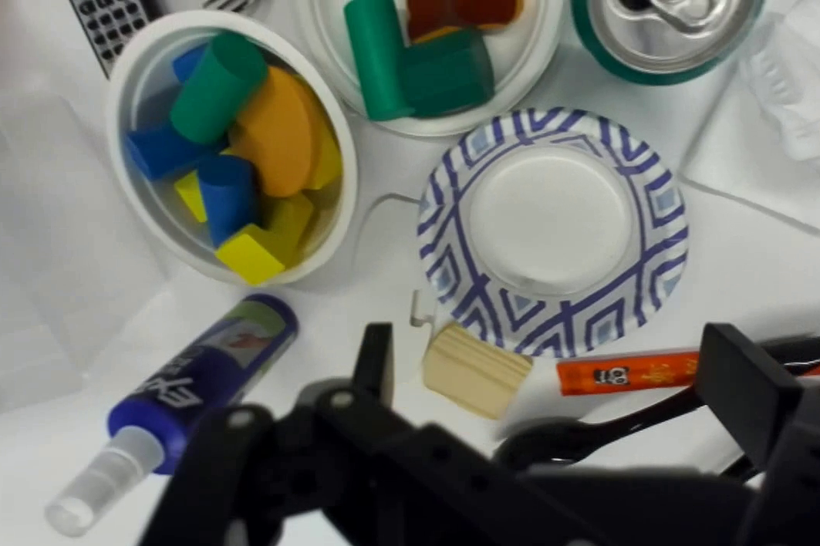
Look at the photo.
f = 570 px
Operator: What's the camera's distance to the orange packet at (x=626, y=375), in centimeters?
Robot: 37.5 cm
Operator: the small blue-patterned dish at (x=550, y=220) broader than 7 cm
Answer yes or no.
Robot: yes
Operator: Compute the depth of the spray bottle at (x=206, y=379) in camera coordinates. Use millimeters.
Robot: 335 mm
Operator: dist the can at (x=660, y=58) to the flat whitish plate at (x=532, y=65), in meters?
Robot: 0.117 m
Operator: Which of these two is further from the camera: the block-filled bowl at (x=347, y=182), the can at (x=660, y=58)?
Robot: the block-filled bowl
